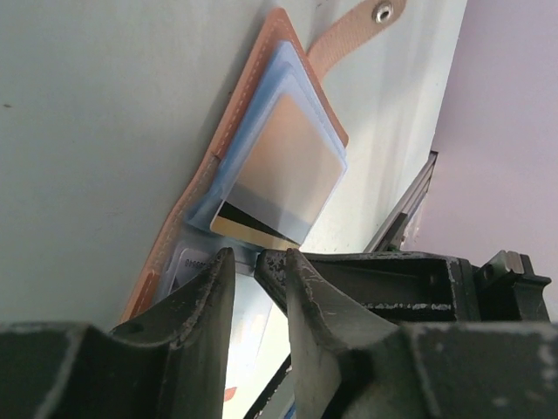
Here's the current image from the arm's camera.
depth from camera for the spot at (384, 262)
Maybe 16.3 cm.
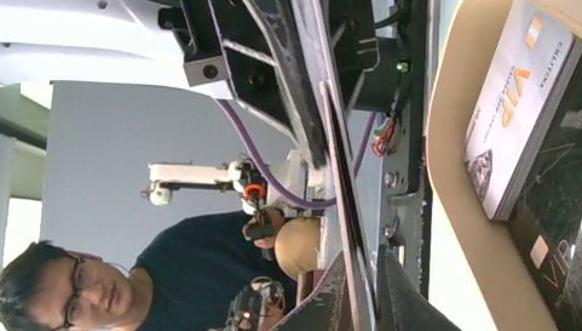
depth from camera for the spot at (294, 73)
Maybe 15.1 cm.
